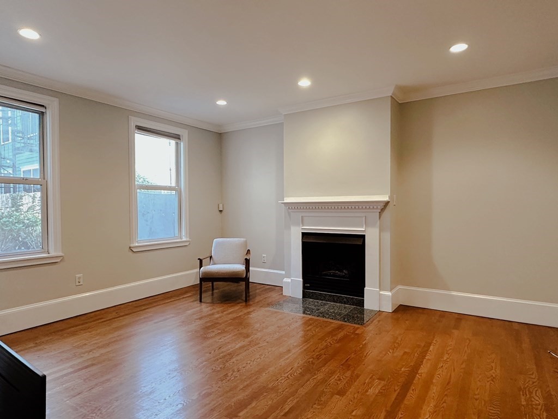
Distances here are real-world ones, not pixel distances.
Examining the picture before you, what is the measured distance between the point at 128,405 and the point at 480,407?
2203 millimetres

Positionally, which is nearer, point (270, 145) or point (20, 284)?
point (20, 284)

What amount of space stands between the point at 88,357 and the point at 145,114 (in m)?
3.21

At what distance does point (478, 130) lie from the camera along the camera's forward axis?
375 cm

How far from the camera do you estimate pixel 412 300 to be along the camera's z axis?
4.16 meters

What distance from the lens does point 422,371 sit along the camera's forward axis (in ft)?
8.29

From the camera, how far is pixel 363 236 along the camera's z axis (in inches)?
162

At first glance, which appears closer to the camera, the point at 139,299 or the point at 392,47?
the point at 392,47

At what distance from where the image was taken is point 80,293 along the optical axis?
389 centimetres

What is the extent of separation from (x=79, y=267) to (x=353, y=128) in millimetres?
3700

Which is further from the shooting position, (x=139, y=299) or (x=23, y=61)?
(x=139, y=299)

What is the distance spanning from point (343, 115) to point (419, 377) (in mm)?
3035

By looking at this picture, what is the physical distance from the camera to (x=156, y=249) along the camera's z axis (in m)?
4.79

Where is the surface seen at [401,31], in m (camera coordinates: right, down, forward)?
(0.97, -1.40, 2.61)

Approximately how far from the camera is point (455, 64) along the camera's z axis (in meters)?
3.23

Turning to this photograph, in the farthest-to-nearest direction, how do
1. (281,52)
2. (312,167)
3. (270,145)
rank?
1. (270,145)
2. (312,167)
3. (281,52)

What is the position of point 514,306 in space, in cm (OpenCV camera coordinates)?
(255, 105, 358)

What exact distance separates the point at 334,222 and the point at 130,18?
3.05 meters

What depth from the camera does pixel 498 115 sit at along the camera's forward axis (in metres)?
3.64

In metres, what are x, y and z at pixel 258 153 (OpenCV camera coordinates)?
(-0.33, -0.91, 5.41)

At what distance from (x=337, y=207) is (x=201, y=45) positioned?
2.42 m

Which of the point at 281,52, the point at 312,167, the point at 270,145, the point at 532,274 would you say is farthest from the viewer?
the point at 270,145

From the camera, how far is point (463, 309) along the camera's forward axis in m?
3.86
